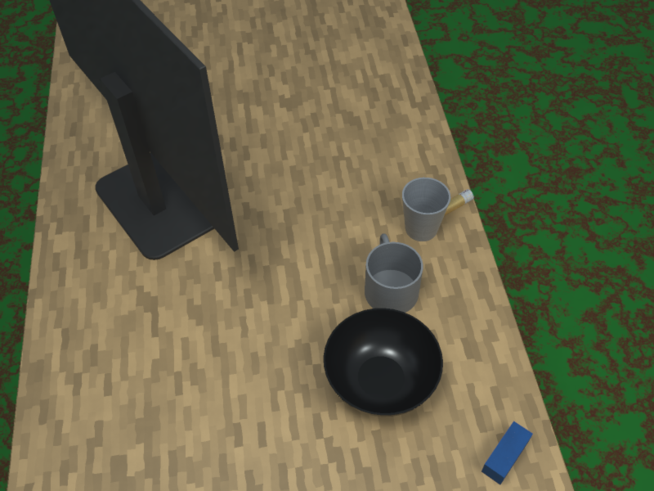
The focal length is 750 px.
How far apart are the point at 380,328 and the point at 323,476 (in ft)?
0.78

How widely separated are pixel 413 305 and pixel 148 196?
477 mm

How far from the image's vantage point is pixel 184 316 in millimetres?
1189

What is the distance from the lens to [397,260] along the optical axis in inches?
47.62

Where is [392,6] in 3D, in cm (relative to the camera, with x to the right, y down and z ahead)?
(14.6, -53.0, 165.7)

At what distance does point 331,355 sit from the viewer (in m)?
1.10

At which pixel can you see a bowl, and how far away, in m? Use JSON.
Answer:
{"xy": [382, 362], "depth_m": 1.133}

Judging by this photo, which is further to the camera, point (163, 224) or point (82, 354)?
point (163, 224)

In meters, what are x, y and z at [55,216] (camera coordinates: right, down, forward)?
(-0.477, -0.051, 1.313)

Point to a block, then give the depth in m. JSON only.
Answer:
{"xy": [507, 452], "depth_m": 1.021}

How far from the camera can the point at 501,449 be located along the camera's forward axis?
102.4 centimetres

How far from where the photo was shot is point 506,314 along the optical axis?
118.5cm

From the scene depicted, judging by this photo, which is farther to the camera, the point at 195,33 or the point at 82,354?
the point at 195,33

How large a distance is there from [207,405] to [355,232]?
0.39m

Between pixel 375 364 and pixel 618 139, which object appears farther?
pixel 618 139

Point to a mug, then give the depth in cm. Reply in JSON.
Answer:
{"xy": [392, 272], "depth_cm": 122.9}

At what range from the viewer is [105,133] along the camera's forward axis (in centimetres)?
143.2

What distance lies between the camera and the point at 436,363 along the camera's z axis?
108.5 centimetres

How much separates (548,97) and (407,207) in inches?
72.06

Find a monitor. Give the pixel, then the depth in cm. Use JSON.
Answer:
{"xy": [154, 120], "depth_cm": 107.7}

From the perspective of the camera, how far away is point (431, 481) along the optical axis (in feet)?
3.37
